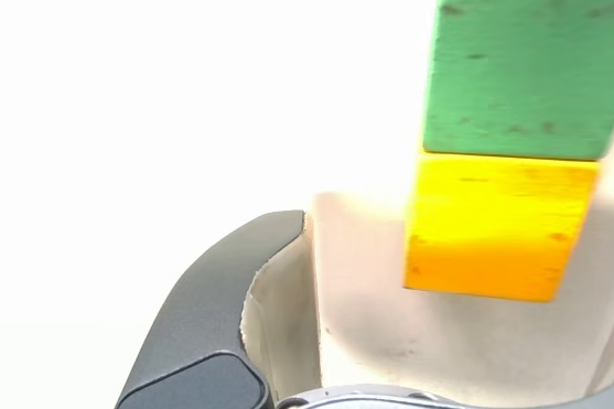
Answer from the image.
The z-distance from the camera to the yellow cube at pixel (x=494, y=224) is 10.7 cm.
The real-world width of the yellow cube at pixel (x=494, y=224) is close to 4.1 cm.
